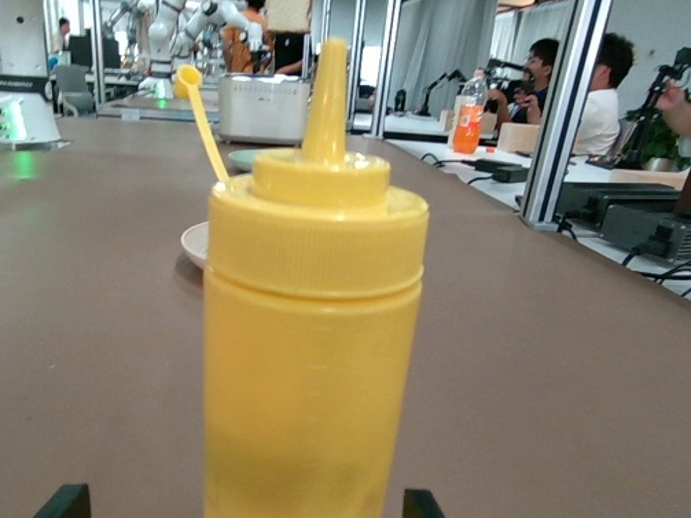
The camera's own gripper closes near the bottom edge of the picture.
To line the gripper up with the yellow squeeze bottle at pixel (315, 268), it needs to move 0.7 in right.
